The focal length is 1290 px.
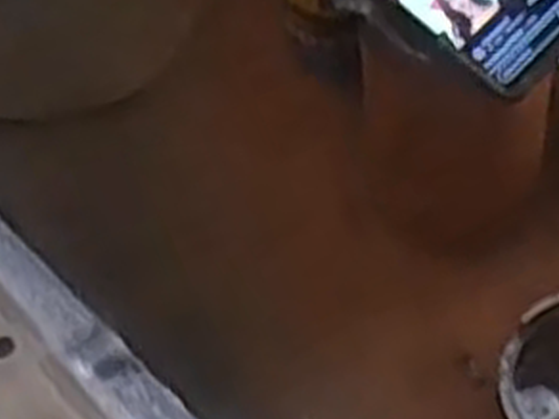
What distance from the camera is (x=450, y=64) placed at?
638mm

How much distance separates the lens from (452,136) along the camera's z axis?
67.8 centimetres

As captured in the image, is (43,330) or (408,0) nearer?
(43,330)

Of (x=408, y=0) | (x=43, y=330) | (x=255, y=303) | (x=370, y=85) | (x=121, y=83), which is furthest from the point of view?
(x=121, y=83)

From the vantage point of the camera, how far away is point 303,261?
806mm

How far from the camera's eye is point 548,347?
2.382ft

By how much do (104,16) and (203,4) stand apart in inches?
2.74

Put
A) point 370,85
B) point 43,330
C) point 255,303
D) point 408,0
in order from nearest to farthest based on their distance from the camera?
point 43,330
point 408,0
point 370,85
point 255,303

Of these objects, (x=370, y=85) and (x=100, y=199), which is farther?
(x=100, y=199)

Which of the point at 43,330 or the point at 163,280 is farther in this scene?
the point at 163,280

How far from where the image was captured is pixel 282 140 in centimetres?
84.8

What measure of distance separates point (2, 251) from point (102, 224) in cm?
35.3

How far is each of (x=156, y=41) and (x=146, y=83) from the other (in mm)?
33

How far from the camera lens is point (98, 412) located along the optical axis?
0.439 metres

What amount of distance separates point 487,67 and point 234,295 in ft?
0.814

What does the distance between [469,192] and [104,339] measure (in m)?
0.302

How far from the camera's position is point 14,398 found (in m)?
0.445

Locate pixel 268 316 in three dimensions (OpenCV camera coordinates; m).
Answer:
(-0.006, 0.065, 0.788)

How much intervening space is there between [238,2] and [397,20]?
0.279m

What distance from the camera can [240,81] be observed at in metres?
0.875

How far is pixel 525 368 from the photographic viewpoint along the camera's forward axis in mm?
720

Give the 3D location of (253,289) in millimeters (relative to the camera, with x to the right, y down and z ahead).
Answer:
(-15, 49, 797)

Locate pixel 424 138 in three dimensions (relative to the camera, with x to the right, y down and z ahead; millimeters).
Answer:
(78, -38, 692)
